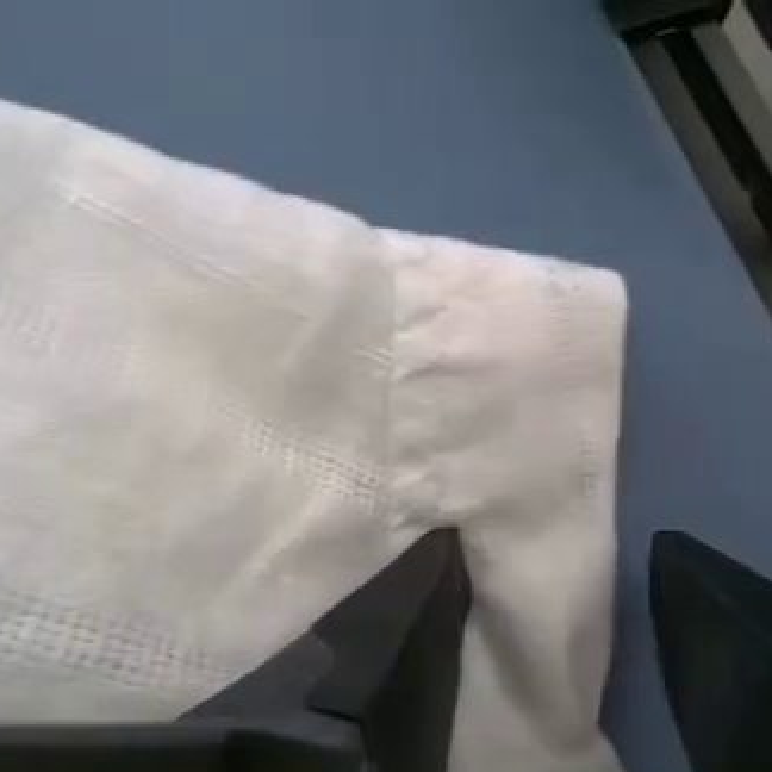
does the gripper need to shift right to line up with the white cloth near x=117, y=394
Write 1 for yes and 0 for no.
0

